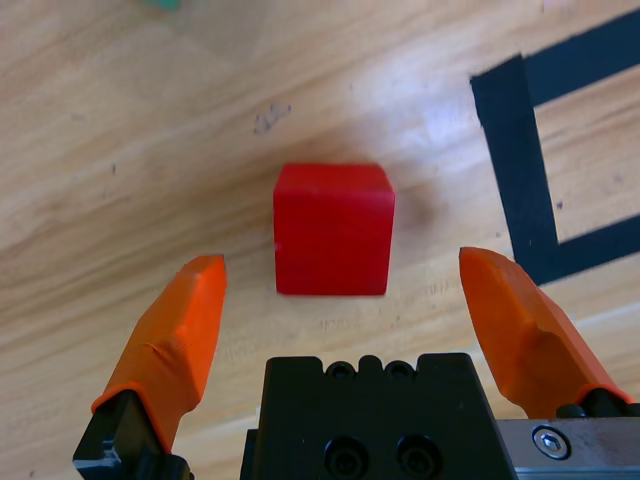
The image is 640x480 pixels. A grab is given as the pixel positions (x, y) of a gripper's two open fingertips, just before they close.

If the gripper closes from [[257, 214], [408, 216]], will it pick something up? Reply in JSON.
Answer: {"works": true}

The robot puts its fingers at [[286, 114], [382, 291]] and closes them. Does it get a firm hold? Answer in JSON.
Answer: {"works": true}

